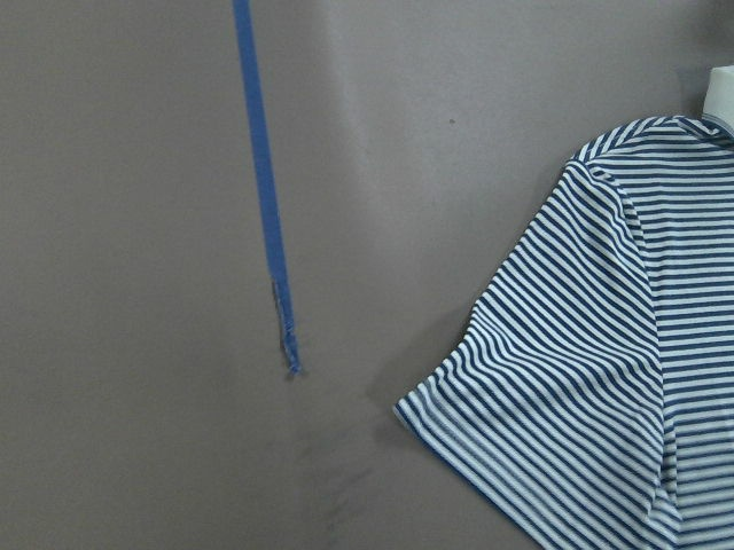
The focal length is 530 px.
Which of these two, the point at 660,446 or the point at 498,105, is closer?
the point at 660,446

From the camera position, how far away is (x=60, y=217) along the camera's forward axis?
281 mm

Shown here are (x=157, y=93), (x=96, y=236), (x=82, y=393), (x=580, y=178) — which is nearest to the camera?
(x=82, y=393)

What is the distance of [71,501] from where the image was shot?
0.249m

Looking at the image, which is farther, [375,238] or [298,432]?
[375,238]

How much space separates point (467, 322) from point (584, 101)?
17.9cm

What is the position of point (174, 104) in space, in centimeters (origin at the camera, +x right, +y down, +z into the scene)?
(-11.1, -10.0, 30.8)

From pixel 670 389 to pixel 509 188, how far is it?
0.150m

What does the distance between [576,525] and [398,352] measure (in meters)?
0.130

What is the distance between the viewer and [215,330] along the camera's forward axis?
0.280m

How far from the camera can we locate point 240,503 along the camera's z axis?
0.856 feet

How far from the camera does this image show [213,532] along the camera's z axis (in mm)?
256

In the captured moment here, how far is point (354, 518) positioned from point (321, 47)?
27.4cm

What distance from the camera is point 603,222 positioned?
32.6 centimetres

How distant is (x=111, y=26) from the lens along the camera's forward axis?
0.313 meters

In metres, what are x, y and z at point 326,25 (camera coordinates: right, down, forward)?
(-0.026, -0.160, 0.338)

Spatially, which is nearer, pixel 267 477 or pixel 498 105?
pixel 267 477

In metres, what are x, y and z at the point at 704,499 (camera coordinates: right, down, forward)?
(0.185, 0.121, 0.290)

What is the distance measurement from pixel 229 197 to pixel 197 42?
0.333 ft

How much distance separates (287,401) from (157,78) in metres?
0.200

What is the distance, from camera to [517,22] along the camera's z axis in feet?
1.200

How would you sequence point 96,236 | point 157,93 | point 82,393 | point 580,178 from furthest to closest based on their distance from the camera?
point 580,178, point 157,93, point 96,236, point 82,393

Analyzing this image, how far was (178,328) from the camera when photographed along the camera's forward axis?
0.277m
